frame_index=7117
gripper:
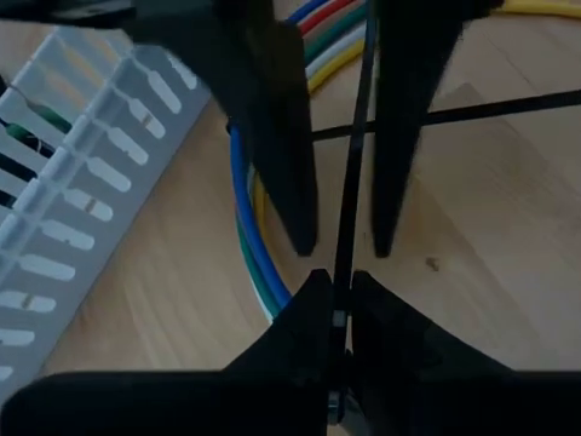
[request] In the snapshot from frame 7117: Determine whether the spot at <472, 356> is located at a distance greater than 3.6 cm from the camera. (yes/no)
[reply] Yes.
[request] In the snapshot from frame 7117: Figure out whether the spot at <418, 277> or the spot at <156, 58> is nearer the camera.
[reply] spot at <418, 277>
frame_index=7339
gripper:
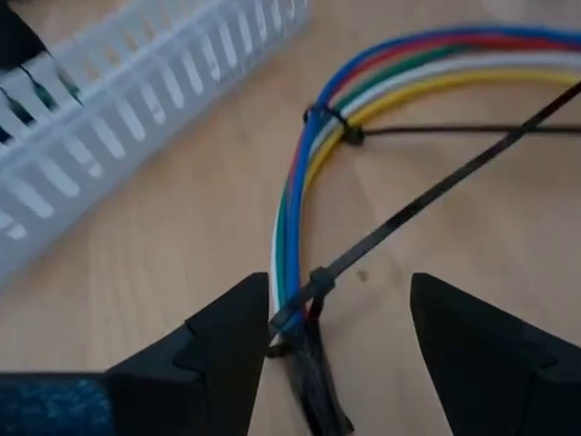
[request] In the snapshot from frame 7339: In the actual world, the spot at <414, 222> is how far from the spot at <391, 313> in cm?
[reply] 4.3
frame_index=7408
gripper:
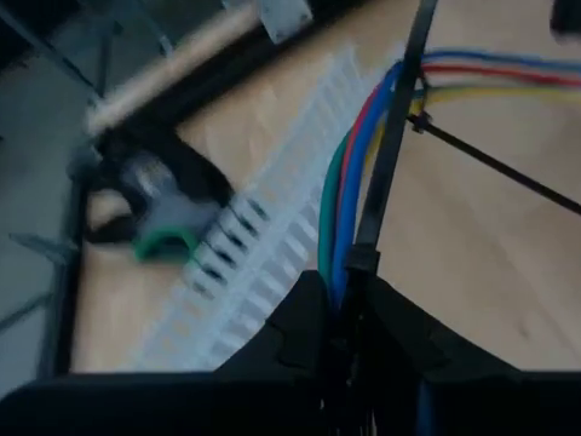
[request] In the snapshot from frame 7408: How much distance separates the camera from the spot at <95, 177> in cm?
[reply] 43.1
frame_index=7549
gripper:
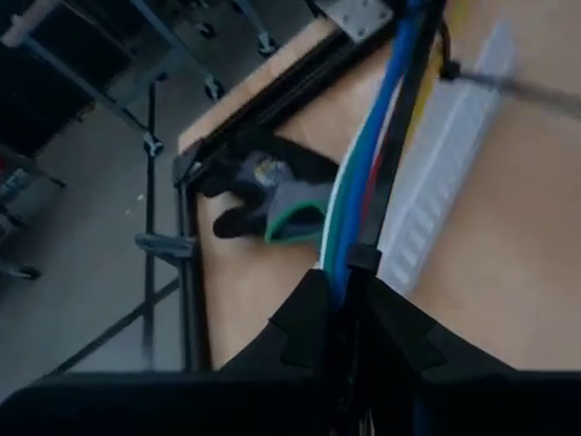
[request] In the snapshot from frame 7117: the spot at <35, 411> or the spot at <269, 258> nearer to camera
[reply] spot at <35, 411>
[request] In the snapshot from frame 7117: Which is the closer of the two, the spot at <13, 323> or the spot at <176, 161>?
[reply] spot at <13, 323>
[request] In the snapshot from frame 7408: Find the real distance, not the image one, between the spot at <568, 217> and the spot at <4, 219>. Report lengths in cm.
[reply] 287.5
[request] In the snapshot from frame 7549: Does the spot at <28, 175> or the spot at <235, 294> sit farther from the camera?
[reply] spot at <28, 175>
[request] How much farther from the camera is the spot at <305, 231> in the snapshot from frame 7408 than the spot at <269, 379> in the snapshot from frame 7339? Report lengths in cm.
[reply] 10.9
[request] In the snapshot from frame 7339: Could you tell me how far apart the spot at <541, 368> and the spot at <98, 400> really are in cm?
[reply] 5.9
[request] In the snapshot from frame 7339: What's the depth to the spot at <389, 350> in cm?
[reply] 13.9
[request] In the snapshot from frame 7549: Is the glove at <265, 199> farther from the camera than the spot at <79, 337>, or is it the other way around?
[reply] spot at <79, 337>
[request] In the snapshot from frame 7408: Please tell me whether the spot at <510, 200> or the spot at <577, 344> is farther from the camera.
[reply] spot at <510, 200>
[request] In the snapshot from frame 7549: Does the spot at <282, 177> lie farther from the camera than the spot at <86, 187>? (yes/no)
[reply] No.
